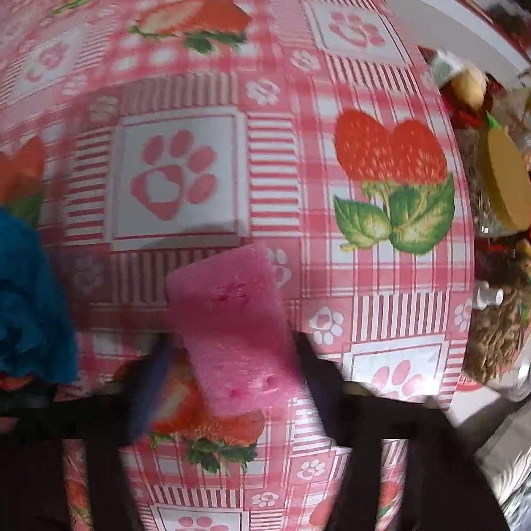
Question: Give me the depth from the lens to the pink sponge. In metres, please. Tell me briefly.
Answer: The pink sponge is at a depth of 0.104 m.

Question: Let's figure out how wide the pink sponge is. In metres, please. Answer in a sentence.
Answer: Side to side, the width of the pink sponge is about 0.044 m.

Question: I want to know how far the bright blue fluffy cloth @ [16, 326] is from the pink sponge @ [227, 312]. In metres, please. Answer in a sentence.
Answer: The real-world distance between the bright blue fluffy cloth @ [16, 326] and the pink sponge @ [227, 312] is approximately 0.094 m.

